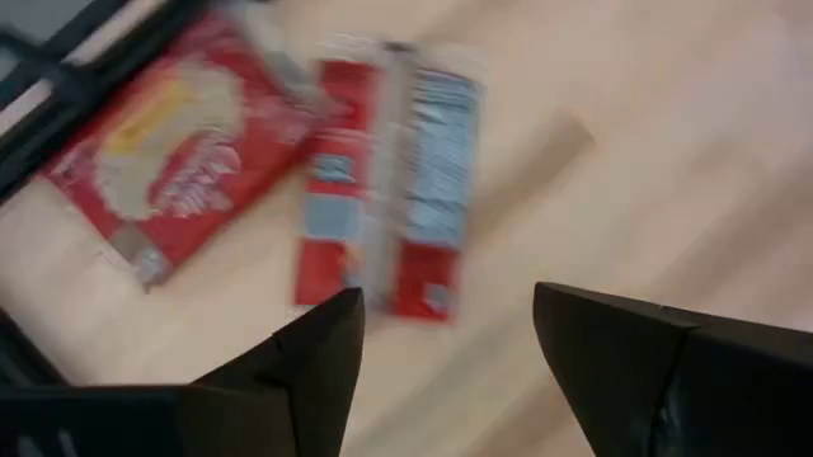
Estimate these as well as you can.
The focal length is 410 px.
Operator: Estimate how far the red popcorn bag at [184, 147] sits to the left or right of the gripper tips. Give it in centimetres.
Robot: From here, 16.4cm left.
Operator: In the approach direction, what's the distance between the fingertips and the red popcorn bag at [184, 147], in centimetres?
Robot: Still 18.3cm.
Operator: In the hand cam, gripper up or down to aim squarely at the red popcorn bag at [184, 147]?
Robot: Shift up, then it points at the red popcorn bag at [184, 147].
